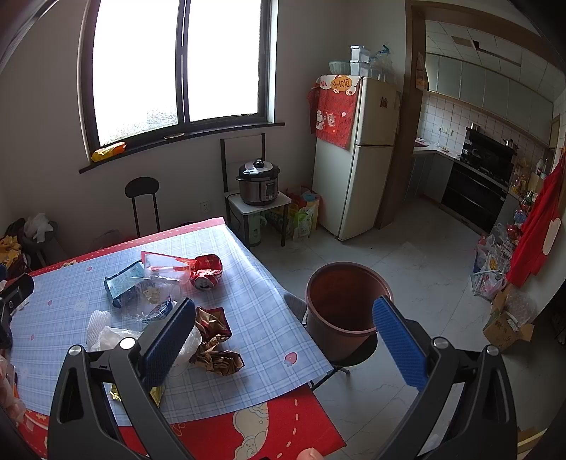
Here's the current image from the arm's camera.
Check whether the width of the rice cooker is under 19 in. Answer: yep
The rice cooker and the brown bin: which is further from the camera? Answer: rice cooker
Can you tell me whether the fridge or the crushed red can at 207,270 is closer to the camera? Answer: crushed red can
